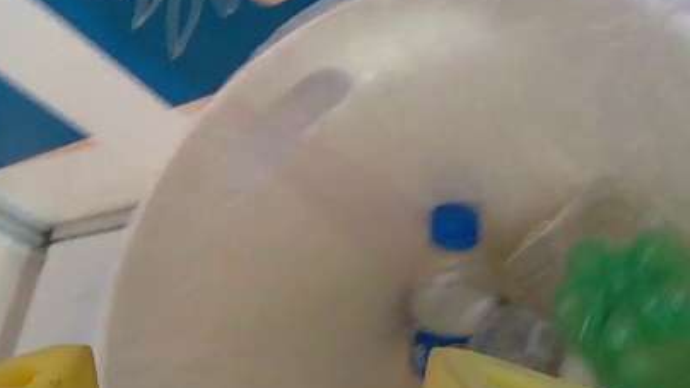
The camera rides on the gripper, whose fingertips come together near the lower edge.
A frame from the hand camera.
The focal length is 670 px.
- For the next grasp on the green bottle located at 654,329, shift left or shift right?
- right
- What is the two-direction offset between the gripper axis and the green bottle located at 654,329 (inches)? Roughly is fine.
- right 6 in, then down 4 in
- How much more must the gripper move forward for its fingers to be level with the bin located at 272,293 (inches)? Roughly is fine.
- 9 in
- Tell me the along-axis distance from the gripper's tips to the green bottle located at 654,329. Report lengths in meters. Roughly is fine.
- 0.12 m
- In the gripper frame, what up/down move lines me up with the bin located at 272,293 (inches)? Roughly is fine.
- down 7 in
